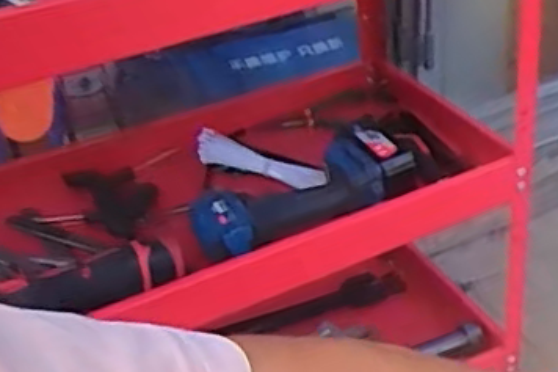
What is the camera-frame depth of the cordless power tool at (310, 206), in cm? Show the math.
Edge pixels: (193, 234), (409, 148)
Actual size across the line of sight ≈ 25.5 cm
Apparent size = √((409 − 193)² + (234 − 148)²) = 232 px
Focal length ≈ 880 px
Depth = focal length × actual size / apparent size = 880 × 25.5 / 232 = 96.7 cm
